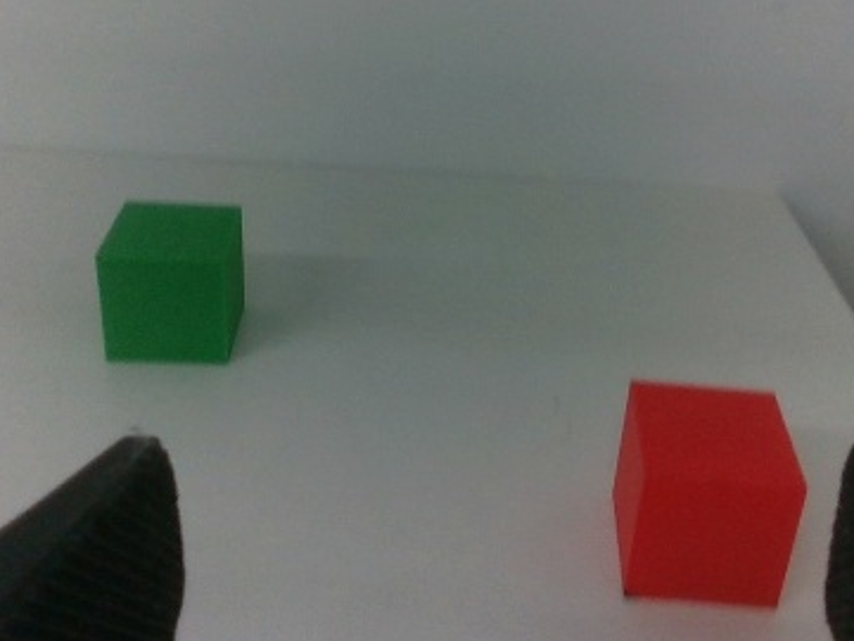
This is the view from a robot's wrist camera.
<question>Is the hand placed to the left of the green cube at <171, 286>? True or false?</question>
<answer>false</answer>
<question>Which way along the image's horizontal axis does the red cube at <710, 492> need to go to meet the green cube at <171, 286>? Reply with left or right.</question>
<answer>left</answer>
<question>To put the green cube at <171, 286> at the red cube at <710, 492>, which way in the frame must it move? Answer with up or down.</question>
<answer>down</answer>
